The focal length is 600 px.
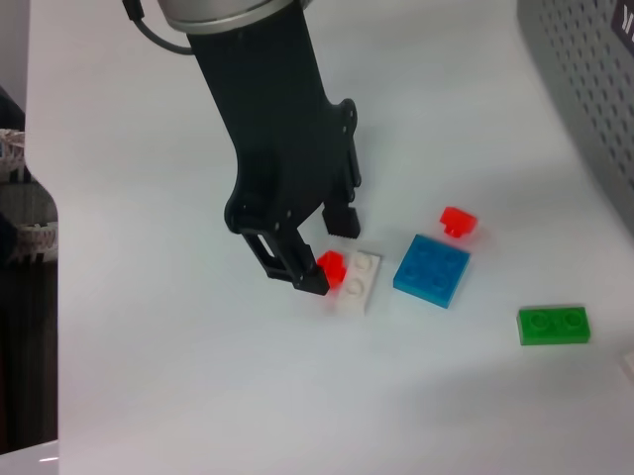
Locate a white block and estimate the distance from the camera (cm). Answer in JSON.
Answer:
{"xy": [359, 281], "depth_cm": 32.4}

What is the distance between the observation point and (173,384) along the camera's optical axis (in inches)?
12.49

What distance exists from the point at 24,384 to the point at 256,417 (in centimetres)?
105.2

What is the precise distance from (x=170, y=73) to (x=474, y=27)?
212mm

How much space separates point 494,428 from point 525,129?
0.584 ft

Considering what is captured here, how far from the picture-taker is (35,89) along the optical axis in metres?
0.444

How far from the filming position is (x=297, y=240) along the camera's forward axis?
262 millimetres

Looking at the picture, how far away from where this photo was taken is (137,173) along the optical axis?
0.391 meters

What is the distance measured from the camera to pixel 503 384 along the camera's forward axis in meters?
0.291

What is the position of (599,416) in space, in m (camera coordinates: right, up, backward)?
(0.127, -0.081, -0.278)

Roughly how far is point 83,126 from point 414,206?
238 millimetres

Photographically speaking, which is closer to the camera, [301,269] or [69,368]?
[301,269]

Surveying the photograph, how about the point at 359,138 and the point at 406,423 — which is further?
the point at 359,138

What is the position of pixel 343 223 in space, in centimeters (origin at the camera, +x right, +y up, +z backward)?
(1.1, 1.0, -33.0)

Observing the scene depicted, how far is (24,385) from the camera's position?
117.9 centimetres

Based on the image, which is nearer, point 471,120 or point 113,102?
point 471,120

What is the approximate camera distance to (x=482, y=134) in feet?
1.194

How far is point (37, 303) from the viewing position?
4.107 feet

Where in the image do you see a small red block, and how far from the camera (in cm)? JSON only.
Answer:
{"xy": [330, 264], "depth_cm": 32.5}
